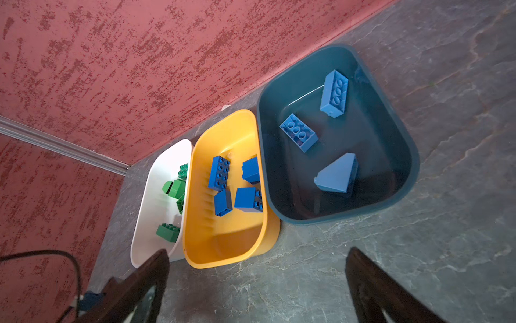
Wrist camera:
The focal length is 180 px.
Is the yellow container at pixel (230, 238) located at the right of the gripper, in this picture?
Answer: No
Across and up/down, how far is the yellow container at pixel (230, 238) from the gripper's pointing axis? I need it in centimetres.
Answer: Left 4.1 cm, then down 17.8 cm
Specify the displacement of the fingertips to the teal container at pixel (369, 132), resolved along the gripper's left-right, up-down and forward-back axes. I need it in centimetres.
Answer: Right 16.5 cm, then up 0.1 cm, then forward 17.9 cm
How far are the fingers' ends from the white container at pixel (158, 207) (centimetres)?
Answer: 42.7 cm
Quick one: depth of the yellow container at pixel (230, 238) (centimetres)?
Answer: 32.2 cm
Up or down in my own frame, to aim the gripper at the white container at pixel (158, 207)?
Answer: Down
